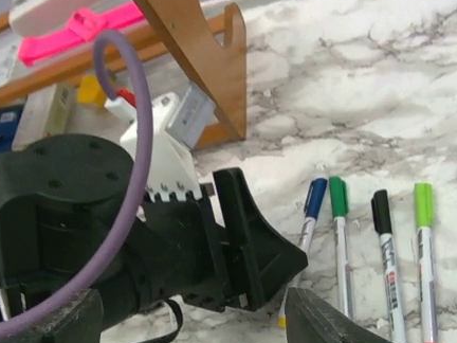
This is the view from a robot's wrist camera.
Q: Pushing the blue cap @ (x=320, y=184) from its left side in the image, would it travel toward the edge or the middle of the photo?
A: the edge
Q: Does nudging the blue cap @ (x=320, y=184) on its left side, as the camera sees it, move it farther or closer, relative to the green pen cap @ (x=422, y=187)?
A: closer
